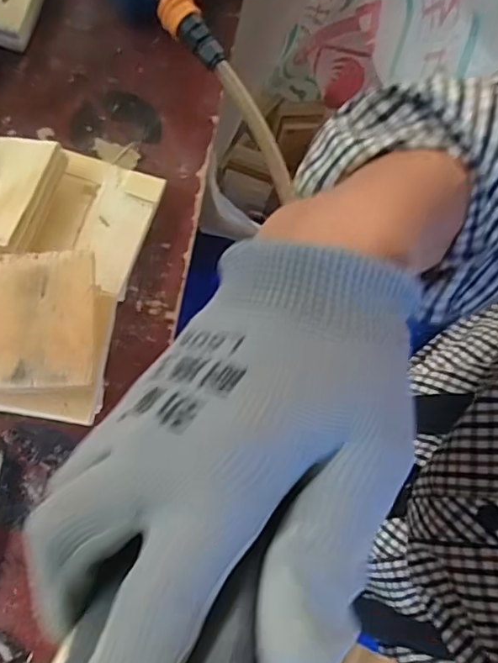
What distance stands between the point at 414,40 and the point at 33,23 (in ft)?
1.233

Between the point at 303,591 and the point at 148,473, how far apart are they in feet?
0.172

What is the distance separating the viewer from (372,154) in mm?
261

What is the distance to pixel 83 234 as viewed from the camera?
0.379 m

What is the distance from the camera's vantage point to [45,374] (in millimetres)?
302

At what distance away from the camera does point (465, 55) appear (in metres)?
0.555

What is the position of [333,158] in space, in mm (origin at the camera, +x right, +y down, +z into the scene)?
(36, -79, 278)

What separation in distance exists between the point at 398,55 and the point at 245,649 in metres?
0.622

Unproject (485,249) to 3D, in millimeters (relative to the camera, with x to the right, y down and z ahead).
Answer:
(100, -34, 268)

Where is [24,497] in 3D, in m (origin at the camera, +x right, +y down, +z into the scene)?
(-0.153, 0.113, 0.344)

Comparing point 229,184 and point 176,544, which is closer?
point 176,544

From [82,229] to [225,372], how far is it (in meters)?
0.257

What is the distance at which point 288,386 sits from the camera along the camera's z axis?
159 millimetres

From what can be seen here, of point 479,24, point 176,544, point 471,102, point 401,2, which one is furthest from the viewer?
point 401,2

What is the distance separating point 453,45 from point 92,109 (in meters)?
0.343

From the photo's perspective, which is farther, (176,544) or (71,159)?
(71,159)

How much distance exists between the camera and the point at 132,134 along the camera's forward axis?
0.428 meters

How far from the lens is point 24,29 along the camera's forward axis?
0.413 m

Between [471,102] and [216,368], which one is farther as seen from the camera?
[471,102]

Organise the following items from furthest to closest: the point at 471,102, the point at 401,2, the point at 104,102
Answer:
the point at 401,2, the point at 104,102, the point at 471,102

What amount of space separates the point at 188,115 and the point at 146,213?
0.105m

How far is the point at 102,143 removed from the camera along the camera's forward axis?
0.422 meters

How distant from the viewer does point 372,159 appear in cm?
26.1
